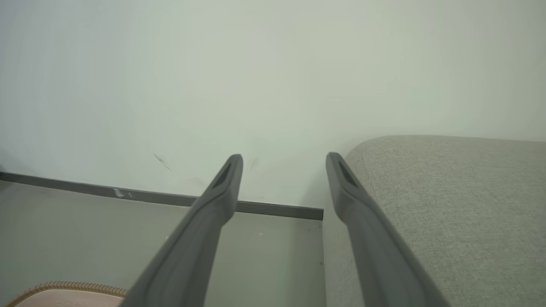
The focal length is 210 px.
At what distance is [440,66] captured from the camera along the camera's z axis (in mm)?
333

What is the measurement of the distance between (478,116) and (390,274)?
46.9 centimetres

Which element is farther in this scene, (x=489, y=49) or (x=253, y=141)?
(x=253, y=141)

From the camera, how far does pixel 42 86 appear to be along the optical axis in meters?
0.486

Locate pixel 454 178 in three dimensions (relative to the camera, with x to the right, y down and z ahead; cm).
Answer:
(20.2, 2.9, 23.1)

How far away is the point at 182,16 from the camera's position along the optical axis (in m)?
0.356

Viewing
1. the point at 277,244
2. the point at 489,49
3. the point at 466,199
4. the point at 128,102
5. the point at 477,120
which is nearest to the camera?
the point at 466,199

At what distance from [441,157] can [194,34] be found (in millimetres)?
428

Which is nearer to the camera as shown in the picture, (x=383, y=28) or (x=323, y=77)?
(x=383, y=28)

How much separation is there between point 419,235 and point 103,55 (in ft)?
1.956

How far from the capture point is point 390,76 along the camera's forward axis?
1.162 ft

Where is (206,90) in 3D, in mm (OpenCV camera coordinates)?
(-133, -126, 427)

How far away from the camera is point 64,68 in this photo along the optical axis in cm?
44.8

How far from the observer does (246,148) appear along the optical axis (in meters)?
0.497

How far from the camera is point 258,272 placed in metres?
0.497

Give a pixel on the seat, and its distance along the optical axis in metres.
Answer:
[461, 204], 0.201 metres

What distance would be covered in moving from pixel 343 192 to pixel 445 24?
14.81 inches

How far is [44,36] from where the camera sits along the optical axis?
41.3 cm
